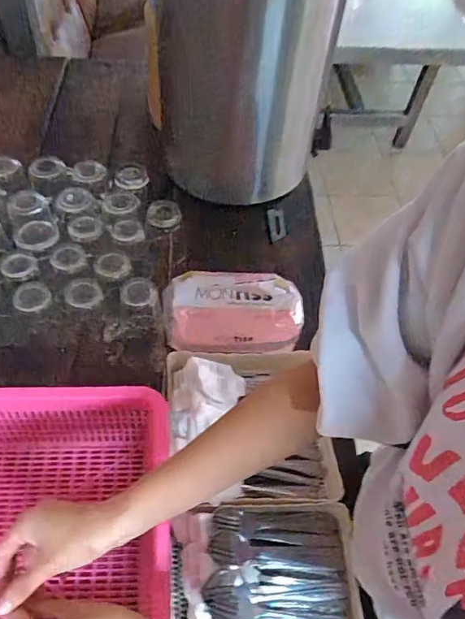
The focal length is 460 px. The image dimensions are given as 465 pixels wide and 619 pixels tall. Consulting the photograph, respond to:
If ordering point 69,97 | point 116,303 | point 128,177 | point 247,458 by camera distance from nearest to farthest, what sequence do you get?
point 247,458 → point 116,303 → point 128,177 → point 69,97

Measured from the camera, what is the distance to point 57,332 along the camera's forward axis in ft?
2.27

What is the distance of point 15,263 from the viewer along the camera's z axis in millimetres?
667

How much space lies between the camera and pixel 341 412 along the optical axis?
0.34 m

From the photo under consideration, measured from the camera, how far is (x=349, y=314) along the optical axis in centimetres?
32.3

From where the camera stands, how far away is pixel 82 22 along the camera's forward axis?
218.9 centimetres

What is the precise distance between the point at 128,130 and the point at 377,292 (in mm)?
1162

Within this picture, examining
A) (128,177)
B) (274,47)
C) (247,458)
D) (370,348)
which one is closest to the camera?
(370,348)

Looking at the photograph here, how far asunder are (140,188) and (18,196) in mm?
201

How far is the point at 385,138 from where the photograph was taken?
247.6cm

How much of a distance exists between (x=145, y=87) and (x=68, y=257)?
0.72m

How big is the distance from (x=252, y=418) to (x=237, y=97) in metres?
0.50

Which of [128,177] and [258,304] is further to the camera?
[128,177]

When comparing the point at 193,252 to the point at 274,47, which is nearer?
the point at 274,47

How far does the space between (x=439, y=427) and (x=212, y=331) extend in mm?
425

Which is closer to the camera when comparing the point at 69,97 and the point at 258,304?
the point at 258,304

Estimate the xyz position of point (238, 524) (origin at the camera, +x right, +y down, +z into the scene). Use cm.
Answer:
(0.6, 24.7, 49.4)

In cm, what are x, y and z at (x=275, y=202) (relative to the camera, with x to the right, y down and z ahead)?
(6.8, -17.2, 84.1)

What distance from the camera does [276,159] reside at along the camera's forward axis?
0.80 meters

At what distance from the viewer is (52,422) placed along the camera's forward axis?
542 mm

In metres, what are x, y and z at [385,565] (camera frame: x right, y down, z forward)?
(0.133, 0.227, 0.386)

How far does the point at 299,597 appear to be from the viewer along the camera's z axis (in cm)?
47.7

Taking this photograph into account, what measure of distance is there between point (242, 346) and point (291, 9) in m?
0.41
